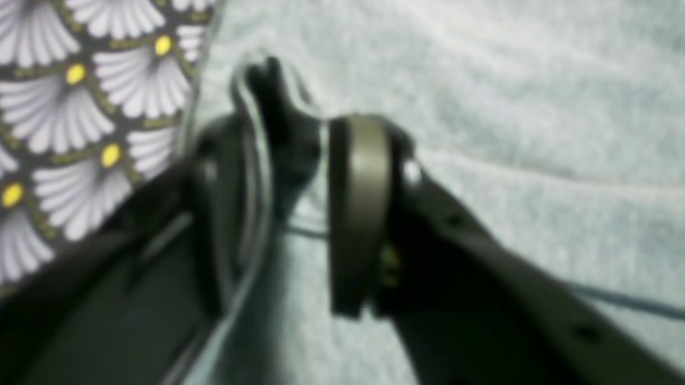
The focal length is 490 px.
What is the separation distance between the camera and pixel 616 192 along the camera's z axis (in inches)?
7.84

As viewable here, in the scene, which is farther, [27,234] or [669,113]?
[669,113]

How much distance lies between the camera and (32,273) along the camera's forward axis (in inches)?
4.84

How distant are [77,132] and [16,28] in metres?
0.04

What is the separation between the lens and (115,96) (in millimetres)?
138

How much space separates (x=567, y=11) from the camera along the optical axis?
21.1cm

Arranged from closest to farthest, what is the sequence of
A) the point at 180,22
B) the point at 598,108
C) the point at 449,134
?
1. the point at 180,22
2. the point at 449,134
3. the point at 598,108

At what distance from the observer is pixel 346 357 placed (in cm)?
15.0

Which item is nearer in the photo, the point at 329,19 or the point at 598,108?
the point at 329,19

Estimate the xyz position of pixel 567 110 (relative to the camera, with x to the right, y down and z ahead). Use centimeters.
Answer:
(8.7, -3.2, 20.0)

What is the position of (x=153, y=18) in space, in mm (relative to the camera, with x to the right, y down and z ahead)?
(-60, -55, 147)

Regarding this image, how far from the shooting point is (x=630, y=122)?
0.702 feet

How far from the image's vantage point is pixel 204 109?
0.478ft

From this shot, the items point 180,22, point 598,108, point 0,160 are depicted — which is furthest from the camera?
point 598,108

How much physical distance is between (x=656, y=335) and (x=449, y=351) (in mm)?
154

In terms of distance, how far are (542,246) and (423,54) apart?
0.266ft

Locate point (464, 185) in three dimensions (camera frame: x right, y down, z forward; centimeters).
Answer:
(4.2, -0.3, 17.5)

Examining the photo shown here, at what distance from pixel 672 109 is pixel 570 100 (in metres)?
0.06

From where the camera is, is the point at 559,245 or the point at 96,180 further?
the point at 559,245

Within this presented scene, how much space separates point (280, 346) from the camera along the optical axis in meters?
0.14

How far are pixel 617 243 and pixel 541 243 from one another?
0.111 ft

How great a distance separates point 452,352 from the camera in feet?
0.28

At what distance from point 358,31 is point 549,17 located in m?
0.09
